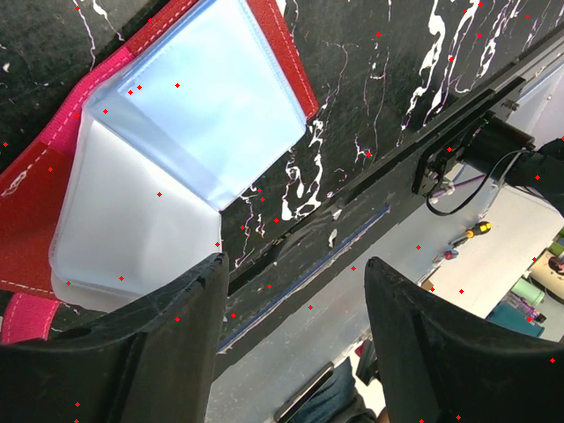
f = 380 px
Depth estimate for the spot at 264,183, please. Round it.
24 cm
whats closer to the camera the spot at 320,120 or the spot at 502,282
The spot at 320,120
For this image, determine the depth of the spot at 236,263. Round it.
28 cm
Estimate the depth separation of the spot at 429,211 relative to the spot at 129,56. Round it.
41 cm
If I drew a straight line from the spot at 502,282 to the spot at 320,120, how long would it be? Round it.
262 cm
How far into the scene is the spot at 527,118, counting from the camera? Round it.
60 cm
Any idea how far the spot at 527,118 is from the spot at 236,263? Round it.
57 cm
